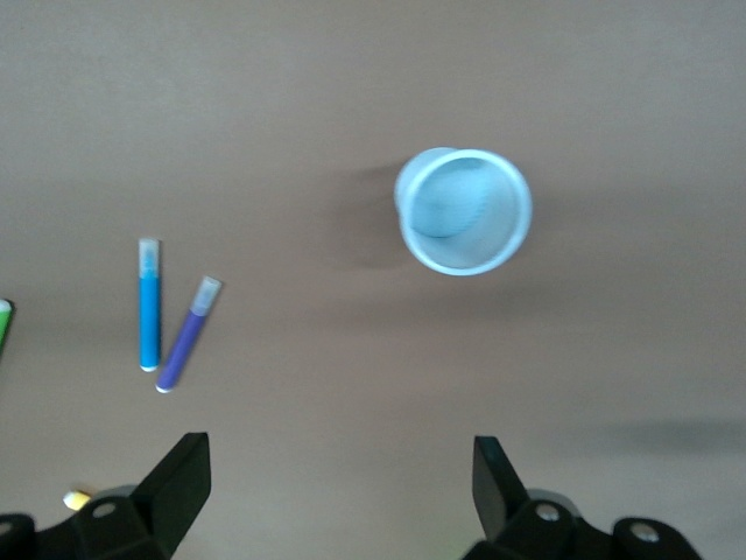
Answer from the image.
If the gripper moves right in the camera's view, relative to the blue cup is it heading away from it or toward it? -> Toward it
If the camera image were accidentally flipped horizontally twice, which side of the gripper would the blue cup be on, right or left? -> Right
